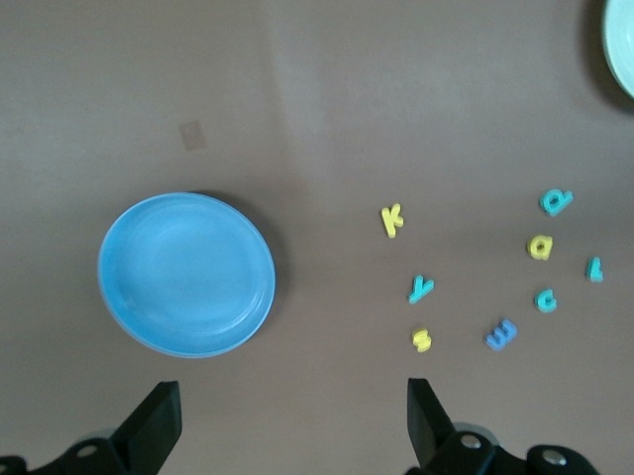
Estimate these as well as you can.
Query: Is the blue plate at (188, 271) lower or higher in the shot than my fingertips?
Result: In the shot, the blue plate at (188, 271) appears higher than the fingertips.
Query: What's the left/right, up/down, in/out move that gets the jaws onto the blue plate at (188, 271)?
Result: Should be 0.144 m to the left, 0.002 m up and 0.286 m forward.
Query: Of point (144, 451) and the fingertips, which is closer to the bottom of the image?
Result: Point (144, 451) is closer to the bottom edge than the fingertips.
